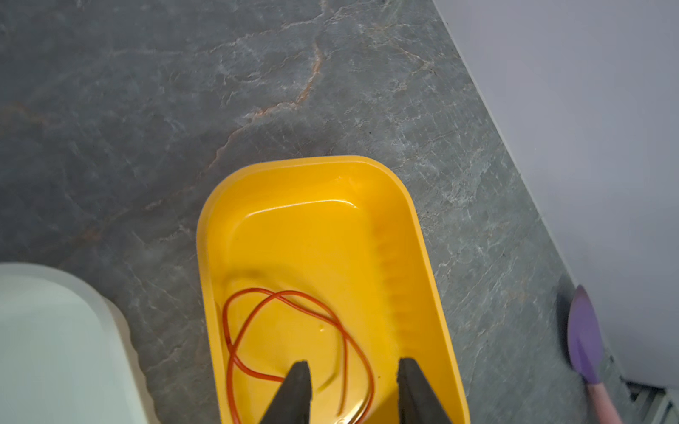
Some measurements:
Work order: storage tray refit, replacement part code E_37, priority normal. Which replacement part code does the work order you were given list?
The work order lists part code E_37.
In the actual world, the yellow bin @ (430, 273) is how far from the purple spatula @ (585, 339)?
11.6 in
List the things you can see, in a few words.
Yellow tray, red cord, white container, purple utensil, gripper tips
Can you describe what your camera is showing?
A yellow tray holding a looped red cord sits on a dark, veined grey surface, with part of a white container on the left and a purple utensil on the right.
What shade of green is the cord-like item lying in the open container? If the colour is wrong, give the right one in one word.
Red
